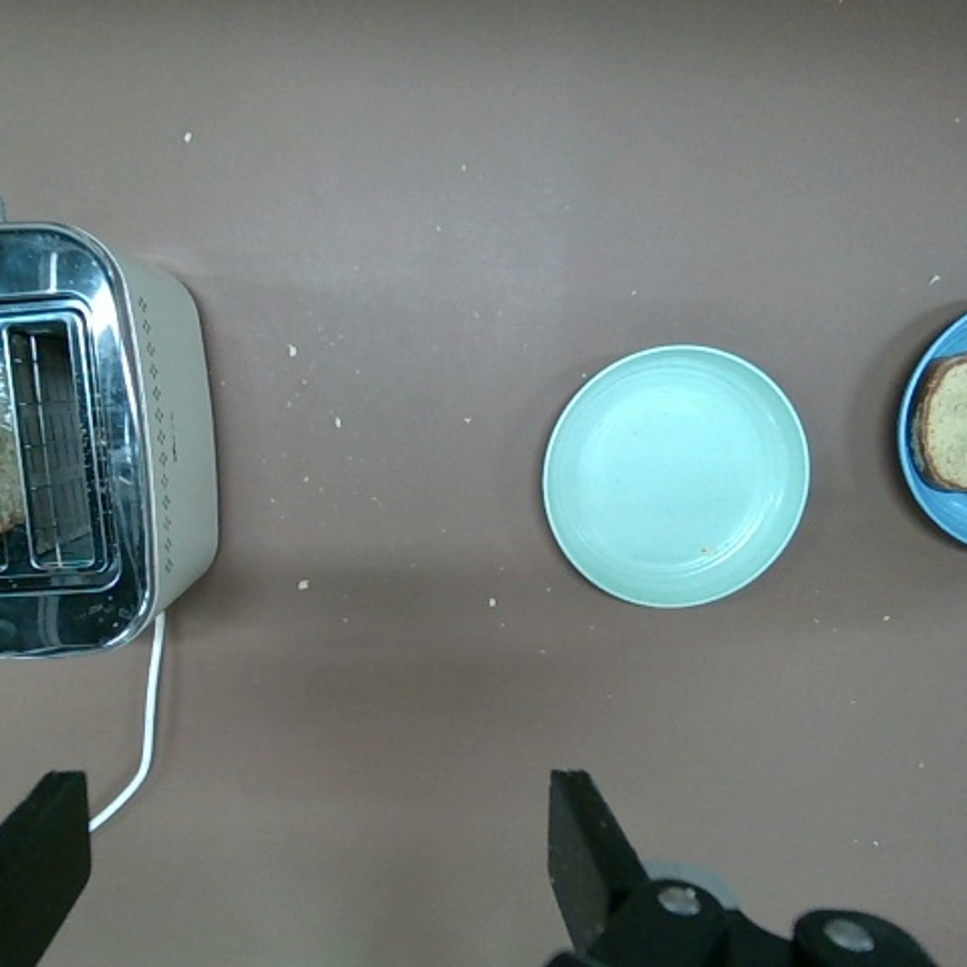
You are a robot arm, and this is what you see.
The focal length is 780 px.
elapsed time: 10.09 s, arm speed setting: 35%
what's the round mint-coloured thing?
It's a plate with nothing on it but a crumb or so.
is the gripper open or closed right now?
The gripper is open, with its two black fingers spread well apart.
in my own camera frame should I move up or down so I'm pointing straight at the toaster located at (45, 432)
up
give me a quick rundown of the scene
A toaster with a shiny metal top sits at the left edge, with bread visible in one slot and a white cord running from it. A pale turquoise plate is right of centre, and a blue plate with bread on it is cut off at the right edge. The brownish-grey surface is scattered with crumbs, and black gripper fingers show at the bottom.
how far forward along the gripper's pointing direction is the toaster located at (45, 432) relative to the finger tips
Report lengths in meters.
0.313 meters
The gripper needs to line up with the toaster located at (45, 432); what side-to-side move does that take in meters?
0.187 meters to the left
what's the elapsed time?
The elapsed time is 10.09 s.
